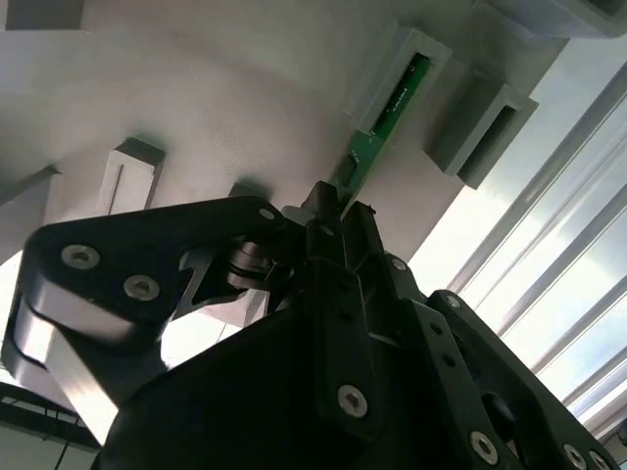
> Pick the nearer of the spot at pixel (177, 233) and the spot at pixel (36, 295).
The nearer one is the spot at pixel (36, 295).
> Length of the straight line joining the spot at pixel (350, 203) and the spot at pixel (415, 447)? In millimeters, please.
Around 98 mm.
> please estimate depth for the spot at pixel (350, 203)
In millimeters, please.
Somewhere near 153 mm.
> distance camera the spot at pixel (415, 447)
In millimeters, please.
Somewhere near 70 mm.
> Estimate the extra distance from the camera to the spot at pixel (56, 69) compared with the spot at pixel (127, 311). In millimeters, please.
The gap is 75 mm.
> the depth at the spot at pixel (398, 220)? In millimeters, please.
The spot at pixel (398, 220) sits about 175 mm away.
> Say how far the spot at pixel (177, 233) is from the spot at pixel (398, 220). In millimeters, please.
Roughly 110 mm.
